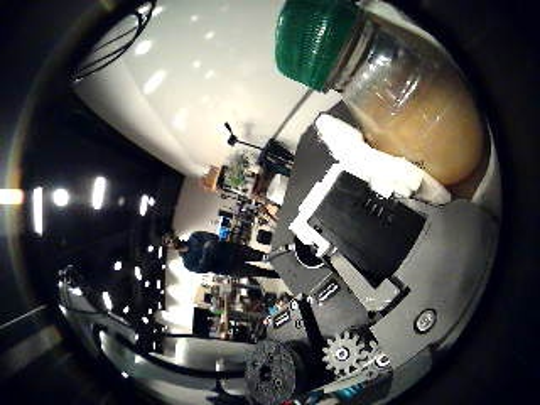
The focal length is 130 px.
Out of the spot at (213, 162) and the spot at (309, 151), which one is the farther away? The spot at (213, 162).
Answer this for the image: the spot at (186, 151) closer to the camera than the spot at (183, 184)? Yes.
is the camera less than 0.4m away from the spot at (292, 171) No.
